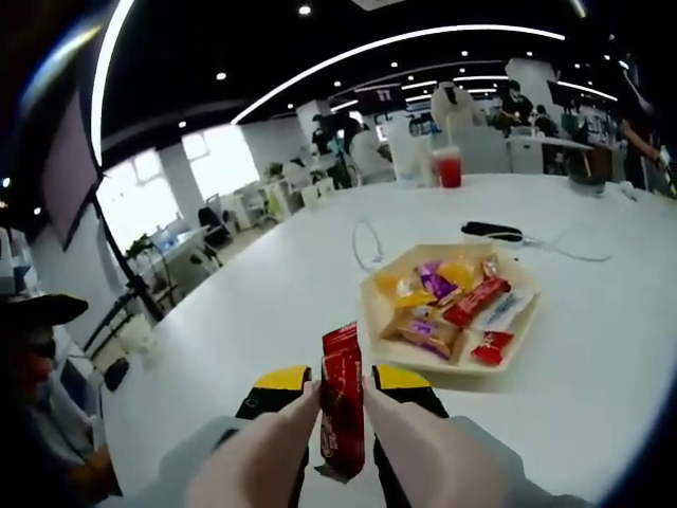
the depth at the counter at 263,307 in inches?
14.3 inches
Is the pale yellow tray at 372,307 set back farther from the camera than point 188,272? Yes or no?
no
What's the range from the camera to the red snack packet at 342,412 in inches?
3.8 inches
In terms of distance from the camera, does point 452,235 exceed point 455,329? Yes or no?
yes
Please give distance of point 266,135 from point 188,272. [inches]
181.0 inches
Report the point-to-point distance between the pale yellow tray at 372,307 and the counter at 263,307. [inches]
7.8 inches
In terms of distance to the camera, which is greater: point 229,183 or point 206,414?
point 229,183
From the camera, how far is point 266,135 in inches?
199.7 inches
